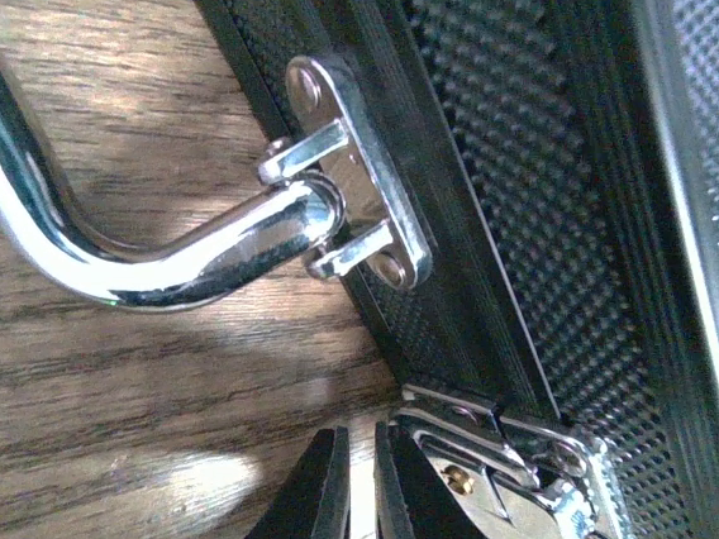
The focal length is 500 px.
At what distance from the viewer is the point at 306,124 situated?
68 millimetres

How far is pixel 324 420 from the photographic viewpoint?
97 mm

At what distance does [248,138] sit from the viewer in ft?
0.282

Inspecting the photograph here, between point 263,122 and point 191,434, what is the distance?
0.175ft

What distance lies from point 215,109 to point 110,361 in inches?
1.71

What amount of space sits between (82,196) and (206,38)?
0.033 m

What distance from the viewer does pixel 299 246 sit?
0.062 m

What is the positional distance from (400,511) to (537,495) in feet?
0.077

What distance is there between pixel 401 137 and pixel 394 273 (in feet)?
0.064

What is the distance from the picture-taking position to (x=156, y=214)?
0.253 ft

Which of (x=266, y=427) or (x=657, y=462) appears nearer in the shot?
(x=657, y=462)

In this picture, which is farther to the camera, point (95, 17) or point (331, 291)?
point (331, 291)

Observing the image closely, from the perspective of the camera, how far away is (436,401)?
0.091m

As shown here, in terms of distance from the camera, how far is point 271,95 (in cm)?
7.7

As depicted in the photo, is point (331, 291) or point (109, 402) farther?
point (331, 291)

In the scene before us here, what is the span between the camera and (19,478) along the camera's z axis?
0.067 metres

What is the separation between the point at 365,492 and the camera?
102 millimetres

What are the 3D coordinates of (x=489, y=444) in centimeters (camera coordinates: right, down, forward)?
(2.1, 2.8, 7.8)

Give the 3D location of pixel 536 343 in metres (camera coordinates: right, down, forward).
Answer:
(0.024, 0.010, 0.067)

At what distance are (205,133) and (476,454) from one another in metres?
0.069

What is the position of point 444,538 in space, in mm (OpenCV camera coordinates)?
(10, 30, 55)
